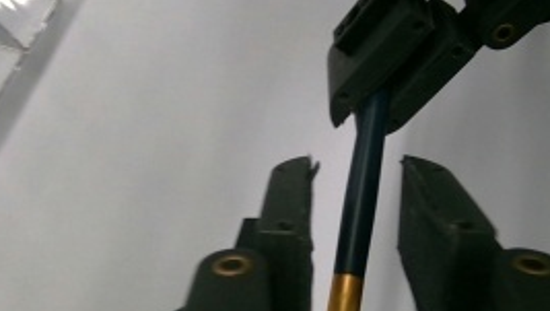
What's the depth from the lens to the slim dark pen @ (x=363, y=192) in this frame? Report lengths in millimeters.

94 millimeters

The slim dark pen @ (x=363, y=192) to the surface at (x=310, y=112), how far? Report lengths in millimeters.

150 millimeters

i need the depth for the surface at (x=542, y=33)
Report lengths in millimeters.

243 millimeters

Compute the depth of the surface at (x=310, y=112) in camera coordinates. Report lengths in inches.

9.5 inches

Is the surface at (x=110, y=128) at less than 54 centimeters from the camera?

yep

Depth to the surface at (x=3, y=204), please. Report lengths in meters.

0.238 meters

